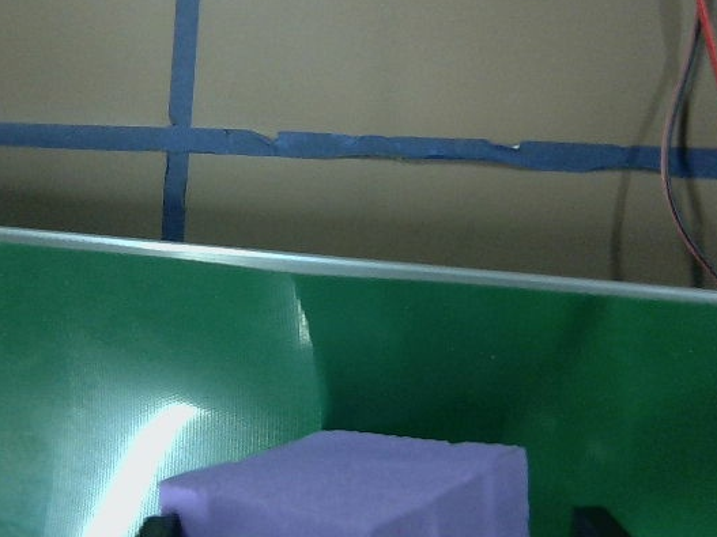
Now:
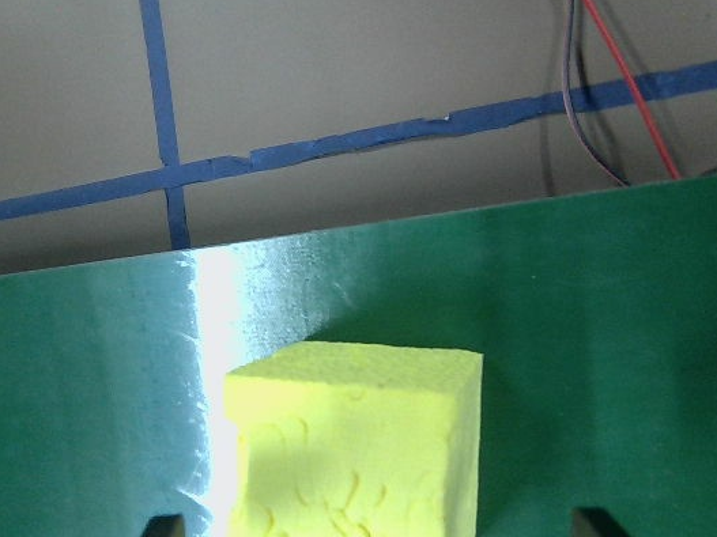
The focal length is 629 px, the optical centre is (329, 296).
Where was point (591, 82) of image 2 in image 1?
[689, 144]
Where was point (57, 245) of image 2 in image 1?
[25, 189]
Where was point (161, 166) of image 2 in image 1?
[167, 124]
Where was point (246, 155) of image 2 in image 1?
[273, 135]
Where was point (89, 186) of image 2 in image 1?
[76, 129]
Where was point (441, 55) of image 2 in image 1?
[526, 72]
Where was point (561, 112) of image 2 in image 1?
[649, 170]
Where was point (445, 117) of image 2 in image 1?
[515, 146]
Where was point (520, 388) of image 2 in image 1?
[567, 500]
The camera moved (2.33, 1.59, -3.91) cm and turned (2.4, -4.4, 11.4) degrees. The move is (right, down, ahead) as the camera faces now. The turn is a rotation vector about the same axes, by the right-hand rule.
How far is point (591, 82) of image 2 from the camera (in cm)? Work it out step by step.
In image 1: (689, 144)
Lens distortion: small
Corrected for the turn = (689, 144) rotated by (-2.4, 4.4, -11.4) degrees = (714, 90)
Shift in x = 714 − 591 = 123 px
Pixels from centre = 714 − 329 = 385 px
Depth = (focal length × move right − pixels from centre × move ahead) / shift = (629 × 2.33 − 385 × (-3.91)) / 123 = (1465.57 − (-1505.35)) / 123 = 2970.92 / 123 = 24.2 cm
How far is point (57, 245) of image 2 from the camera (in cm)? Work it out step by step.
In image 1: (25, 189)
Lens distortion: small
Corrected for the turn = (25, 189) rotated by (-2.4, 4.4, -11.4) degrees = (72, 274)
Shift in y = 274 − 245 = 29 px
Pixels from centre = 274 − 296 = -22 px
Depth = (focal length × move down − pixels from centre × move ahead) / shift = (629 × 1.59 − (-22) × (-3.91)) / 29 = (1000.11 − 86.02) / 29 = 914.09 / 29 = 31.5 cm
